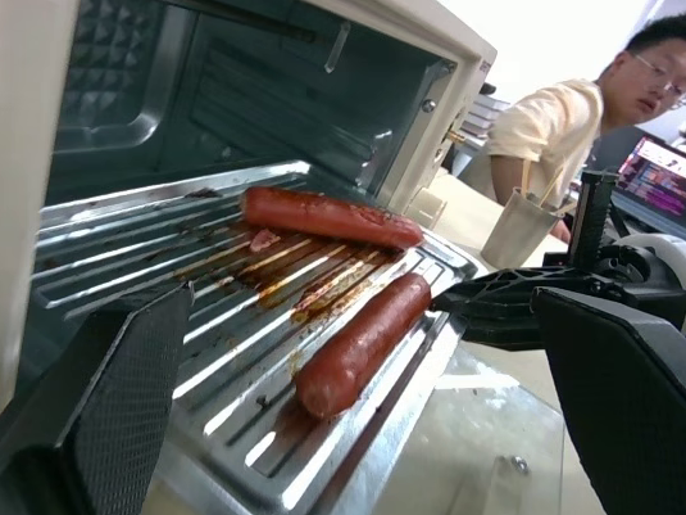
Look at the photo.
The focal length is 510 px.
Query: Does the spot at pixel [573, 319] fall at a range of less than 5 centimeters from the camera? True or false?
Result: false
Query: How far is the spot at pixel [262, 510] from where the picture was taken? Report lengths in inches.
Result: 5.3 inches
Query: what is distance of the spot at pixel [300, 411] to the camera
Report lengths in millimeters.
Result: 175 millimeters
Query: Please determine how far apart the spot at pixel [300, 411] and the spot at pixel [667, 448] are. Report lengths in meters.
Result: 0.127 meters
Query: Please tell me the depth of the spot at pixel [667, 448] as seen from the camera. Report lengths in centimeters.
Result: 6.5 centimeters
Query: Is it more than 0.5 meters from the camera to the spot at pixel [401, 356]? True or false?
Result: false
